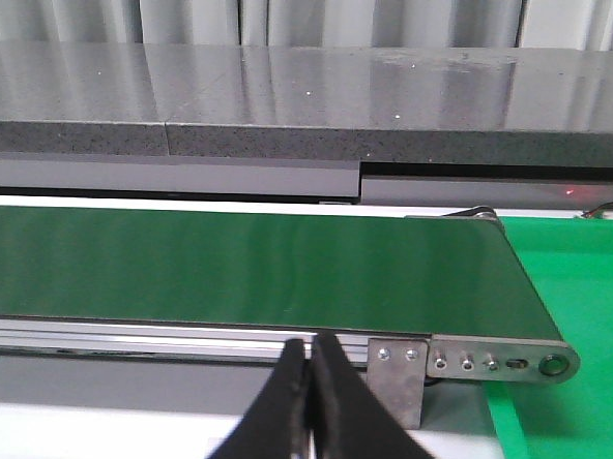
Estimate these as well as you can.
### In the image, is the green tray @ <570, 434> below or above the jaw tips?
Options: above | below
below

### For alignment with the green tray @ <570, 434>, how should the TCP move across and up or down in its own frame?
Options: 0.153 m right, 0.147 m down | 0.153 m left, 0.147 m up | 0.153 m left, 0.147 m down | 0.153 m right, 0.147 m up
0.153 m right, 0.147 m down

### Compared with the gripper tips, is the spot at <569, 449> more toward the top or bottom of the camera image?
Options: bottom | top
bottom

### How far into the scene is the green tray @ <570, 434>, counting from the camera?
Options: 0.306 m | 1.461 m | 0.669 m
0.306 m

